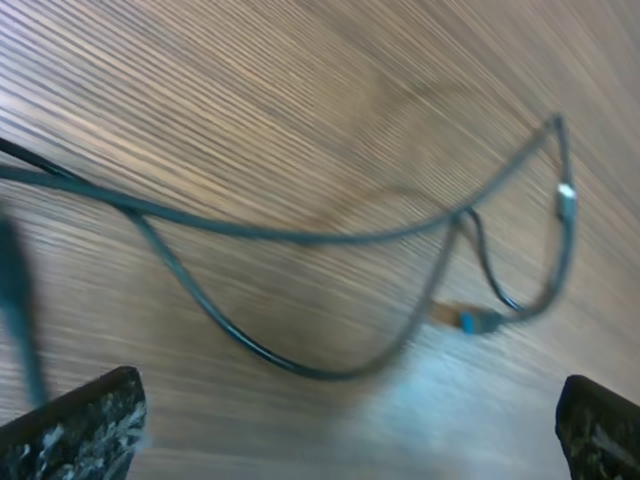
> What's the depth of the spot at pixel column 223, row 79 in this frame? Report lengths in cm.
Maybe 17.3 centimeters.
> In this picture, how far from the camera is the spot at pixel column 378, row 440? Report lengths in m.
The depth is 0.211 meters.
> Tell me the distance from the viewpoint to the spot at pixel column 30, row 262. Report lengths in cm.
14.3 centimeters from the camera.
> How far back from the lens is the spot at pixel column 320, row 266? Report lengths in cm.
Its depth is about 19.5 centimeters.
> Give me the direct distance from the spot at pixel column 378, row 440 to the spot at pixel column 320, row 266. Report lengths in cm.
About 9.3 centimeters, straight-line.
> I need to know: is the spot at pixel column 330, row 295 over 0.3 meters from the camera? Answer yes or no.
No
